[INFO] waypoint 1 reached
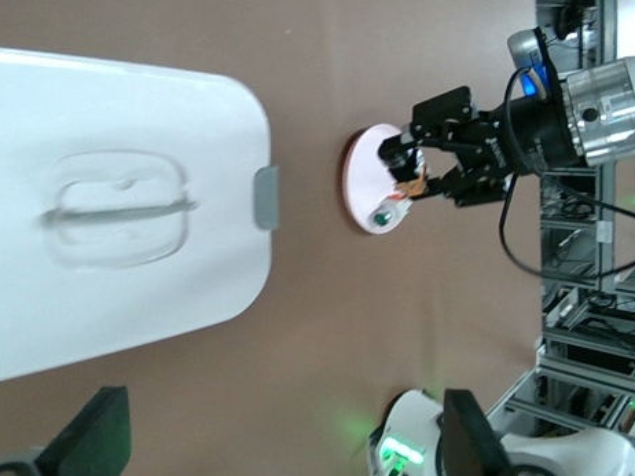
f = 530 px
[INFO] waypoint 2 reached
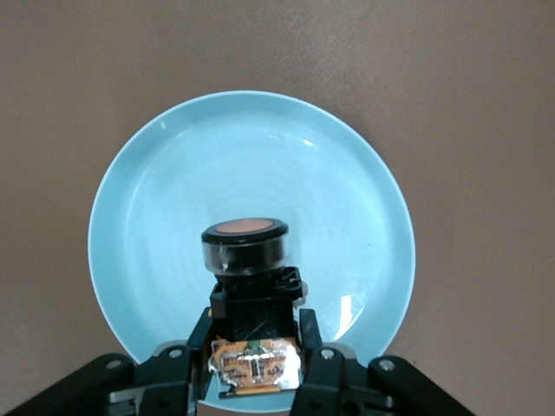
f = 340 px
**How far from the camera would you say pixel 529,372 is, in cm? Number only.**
20.3

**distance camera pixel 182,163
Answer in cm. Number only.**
19.8

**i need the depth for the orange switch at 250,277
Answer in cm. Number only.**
12.9

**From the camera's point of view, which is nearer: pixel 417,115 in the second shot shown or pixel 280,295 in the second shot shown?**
pixel 280,295 in the second shot shown

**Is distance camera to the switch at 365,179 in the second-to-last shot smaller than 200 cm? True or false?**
True

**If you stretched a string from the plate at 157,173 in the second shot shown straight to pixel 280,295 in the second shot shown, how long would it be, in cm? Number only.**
11.4

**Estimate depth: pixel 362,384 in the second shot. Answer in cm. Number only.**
10.8

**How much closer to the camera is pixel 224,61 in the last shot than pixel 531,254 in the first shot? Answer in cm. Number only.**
120.7

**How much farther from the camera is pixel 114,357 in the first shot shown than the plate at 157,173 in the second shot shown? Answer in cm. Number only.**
41.5

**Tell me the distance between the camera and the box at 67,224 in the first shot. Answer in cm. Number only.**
40.9

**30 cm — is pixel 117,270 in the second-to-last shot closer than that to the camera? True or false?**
False

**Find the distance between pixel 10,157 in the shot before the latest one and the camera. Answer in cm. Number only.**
37.5

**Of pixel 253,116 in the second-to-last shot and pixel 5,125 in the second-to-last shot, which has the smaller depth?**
pixel 5,125 in the second-to-last shot

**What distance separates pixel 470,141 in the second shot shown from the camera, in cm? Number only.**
18.7

